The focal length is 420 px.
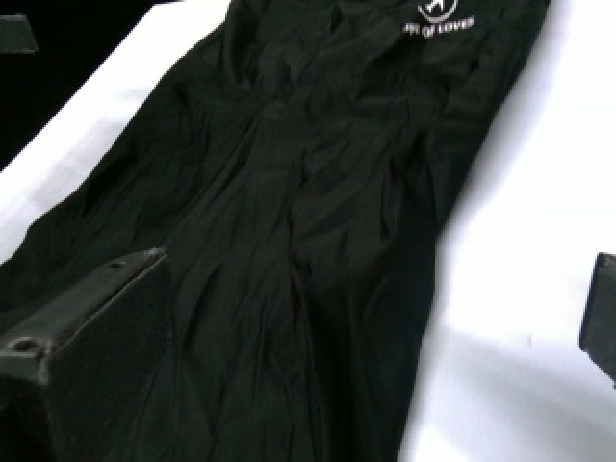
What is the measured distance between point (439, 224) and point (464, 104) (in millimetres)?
63

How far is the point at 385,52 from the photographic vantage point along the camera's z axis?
25.1 centimetres

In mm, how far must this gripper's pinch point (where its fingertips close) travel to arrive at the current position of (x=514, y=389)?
72

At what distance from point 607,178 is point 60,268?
1.152 ft

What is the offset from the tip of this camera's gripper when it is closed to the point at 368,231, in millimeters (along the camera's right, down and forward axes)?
(12, -6, 79)

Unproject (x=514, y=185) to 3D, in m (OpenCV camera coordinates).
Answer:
(0.088, -0.019, 0.171)

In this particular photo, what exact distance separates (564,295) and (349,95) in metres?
0.167

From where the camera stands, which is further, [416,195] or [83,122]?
[83,122]

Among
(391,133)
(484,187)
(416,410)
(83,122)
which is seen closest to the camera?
(416,410)

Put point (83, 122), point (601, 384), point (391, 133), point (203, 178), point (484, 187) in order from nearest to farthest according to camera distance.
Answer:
point (601, 384) → point (484, 187) → point (391, 133) → point (203, 178) → point (83, 122)

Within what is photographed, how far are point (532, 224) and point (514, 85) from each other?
0.082 metres

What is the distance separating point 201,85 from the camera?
1.151ft

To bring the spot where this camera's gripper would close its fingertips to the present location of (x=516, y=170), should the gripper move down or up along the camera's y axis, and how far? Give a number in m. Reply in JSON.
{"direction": "up", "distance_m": 0.033}

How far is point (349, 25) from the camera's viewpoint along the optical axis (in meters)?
0.291

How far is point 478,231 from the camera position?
0.556 feet

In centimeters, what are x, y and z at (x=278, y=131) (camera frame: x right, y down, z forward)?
(-1.9, -6.4, 27.1)

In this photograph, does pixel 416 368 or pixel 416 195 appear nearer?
pixel 416 368

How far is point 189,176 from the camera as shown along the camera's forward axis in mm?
298

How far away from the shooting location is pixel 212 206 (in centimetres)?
26.4

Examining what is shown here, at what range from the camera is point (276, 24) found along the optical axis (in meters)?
0.358

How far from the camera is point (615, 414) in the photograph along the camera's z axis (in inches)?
4.56

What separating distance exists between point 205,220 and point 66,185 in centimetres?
23.2

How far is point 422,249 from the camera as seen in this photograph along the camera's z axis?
169mm

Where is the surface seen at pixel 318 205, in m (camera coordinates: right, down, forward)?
(0.006, -0.014, 0.218)

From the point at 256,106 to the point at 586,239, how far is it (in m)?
0.226

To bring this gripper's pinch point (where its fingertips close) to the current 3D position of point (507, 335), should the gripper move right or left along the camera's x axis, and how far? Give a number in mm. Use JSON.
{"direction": "right", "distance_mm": 54}

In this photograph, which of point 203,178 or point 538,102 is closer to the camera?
point 538,102
